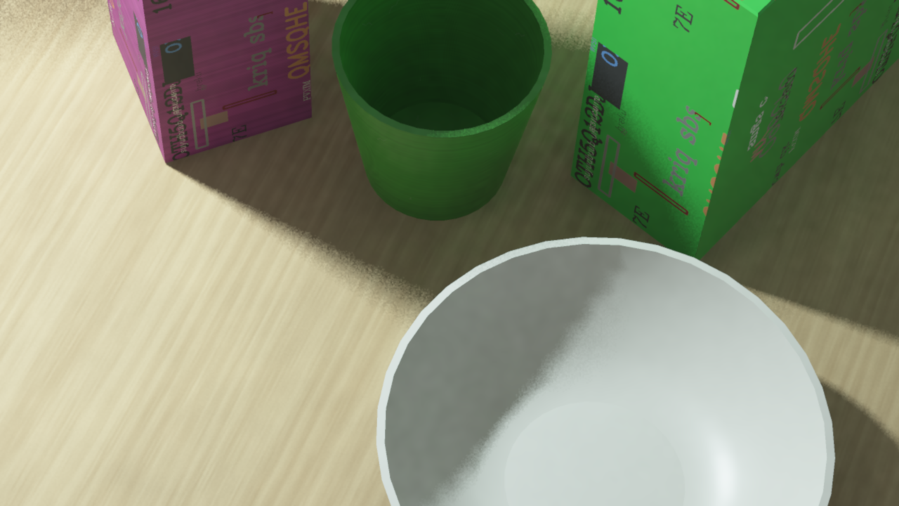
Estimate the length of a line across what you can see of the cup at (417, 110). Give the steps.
True span ≈ 7.2 cm
Opposite edges: (347, 110), (532, 110)
Span in the image = 532 − 347 = 185 px
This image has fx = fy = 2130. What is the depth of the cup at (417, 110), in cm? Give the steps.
Depth = focal length × true span ÷ span in the image = 2130 × 7.2 ÷ 185 = 82.9 cm
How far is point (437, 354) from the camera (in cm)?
81.3
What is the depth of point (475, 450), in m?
0.819
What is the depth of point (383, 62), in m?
0.876
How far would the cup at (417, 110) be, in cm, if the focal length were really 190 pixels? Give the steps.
Depth = focal length × true span ÷ span in the image = 190 × 7.2 ÷ 185 = 7.4 cm
